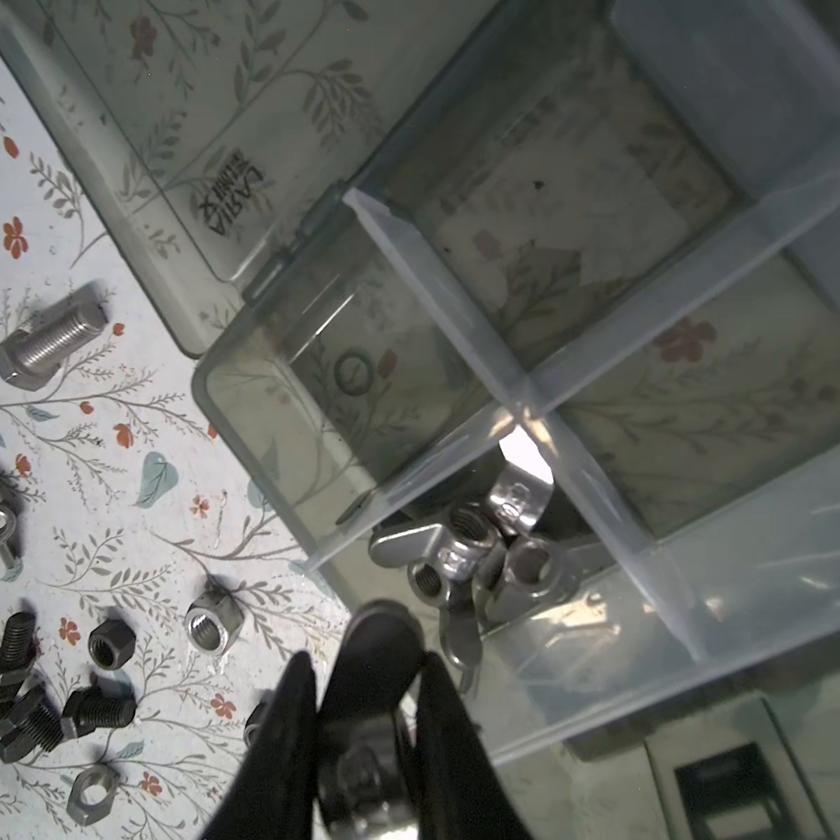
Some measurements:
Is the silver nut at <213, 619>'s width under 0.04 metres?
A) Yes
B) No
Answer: A
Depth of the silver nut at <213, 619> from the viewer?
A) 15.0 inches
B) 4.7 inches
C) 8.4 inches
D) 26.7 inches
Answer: C
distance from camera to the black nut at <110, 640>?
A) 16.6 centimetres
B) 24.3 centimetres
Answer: B
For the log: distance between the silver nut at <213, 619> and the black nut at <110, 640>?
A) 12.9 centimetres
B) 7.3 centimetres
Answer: B
